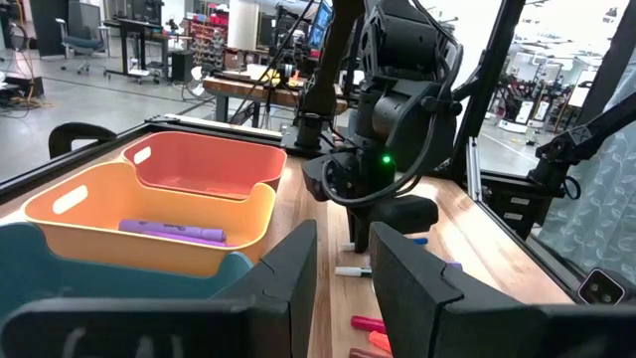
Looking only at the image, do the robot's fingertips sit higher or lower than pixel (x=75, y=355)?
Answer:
Higher
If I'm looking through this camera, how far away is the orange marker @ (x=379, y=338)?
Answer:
Approx. 12.1 inches
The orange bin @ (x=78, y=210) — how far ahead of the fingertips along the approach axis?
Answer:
Approx. 8.3 inches
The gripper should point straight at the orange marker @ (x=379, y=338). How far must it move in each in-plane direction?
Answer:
1.8 inches right and 7.5 inches down
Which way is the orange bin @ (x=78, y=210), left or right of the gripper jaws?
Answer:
Left
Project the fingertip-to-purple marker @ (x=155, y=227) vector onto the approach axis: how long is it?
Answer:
Approx. 8.8 inches
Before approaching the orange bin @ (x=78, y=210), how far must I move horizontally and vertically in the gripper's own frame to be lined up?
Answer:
10.7 inches left and 3.6 inches down
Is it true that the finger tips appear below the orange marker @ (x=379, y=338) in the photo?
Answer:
No
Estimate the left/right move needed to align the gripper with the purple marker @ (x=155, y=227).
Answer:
7.8 inches left
